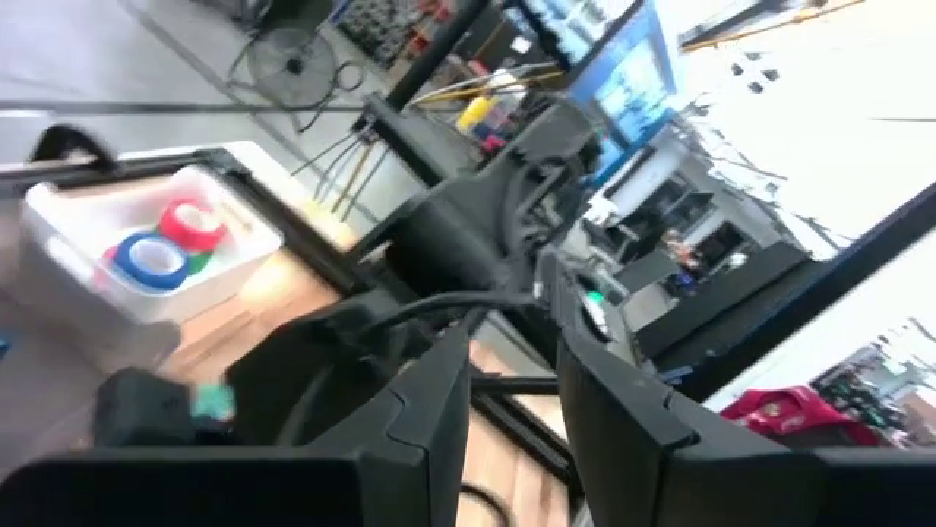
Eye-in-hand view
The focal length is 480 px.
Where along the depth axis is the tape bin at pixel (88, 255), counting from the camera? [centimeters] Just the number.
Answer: 38
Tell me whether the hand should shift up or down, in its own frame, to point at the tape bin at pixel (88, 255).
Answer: down
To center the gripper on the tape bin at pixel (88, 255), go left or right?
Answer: left
